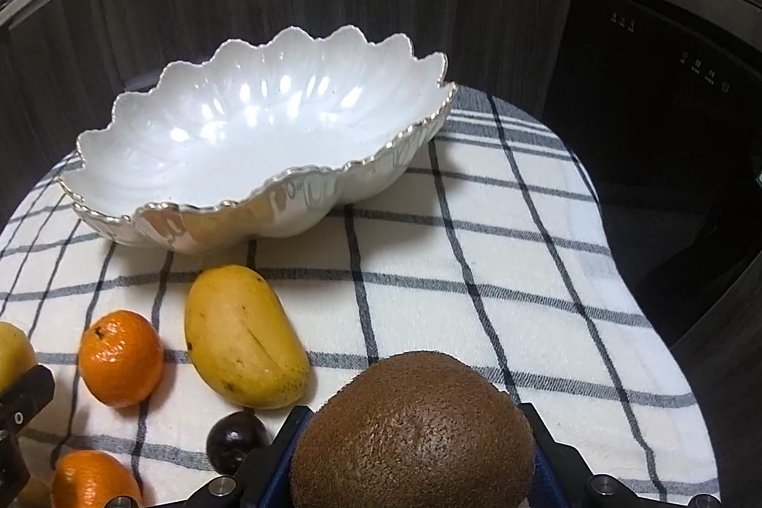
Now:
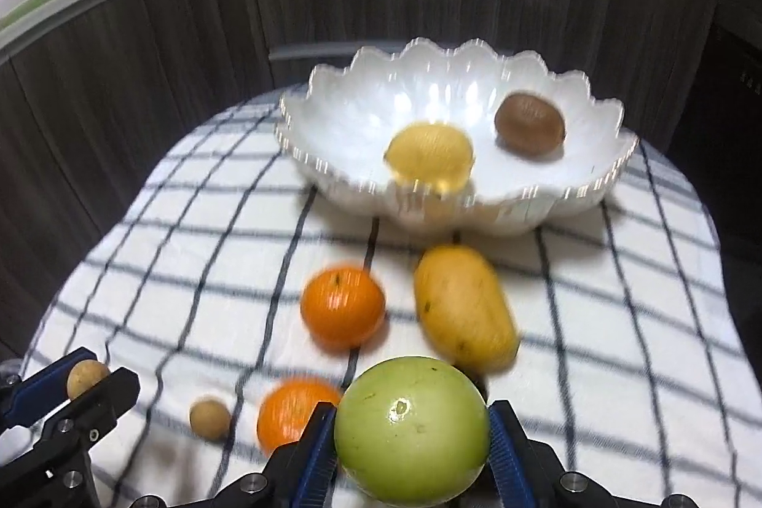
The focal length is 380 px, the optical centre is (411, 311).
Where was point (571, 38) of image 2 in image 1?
[425, 13]
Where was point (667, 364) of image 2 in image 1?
[533, 354]
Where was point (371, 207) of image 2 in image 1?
[141, 239]
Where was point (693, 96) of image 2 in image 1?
[563, 49]
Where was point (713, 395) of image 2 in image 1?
[607, 380]
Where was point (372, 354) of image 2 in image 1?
[159, 407]
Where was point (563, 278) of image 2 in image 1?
[378, 272]
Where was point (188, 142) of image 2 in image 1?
[29, 200]
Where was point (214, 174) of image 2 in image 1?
[41, 232]
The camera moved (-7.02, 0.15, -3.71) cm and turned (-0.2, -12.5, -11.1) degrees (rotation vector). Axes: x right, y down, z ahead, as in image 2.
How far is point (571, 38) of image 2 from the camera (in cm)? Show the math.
Same point in image 1: (425, 13)
Lens distortion: too large to triangulate
Depth by eye ≈ 56.7 cm
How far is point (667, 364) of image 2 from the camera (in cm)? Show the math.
Same point in image 1: (533, 354)
Lens distortion: too large to triangulate
Depth by eye ≈ 19.6 cm
